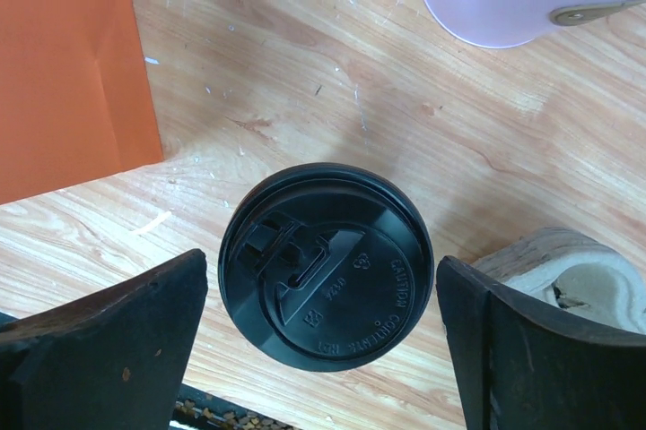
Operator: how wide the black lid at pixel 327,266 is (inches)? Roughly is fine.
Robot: My estimate is 3 in.
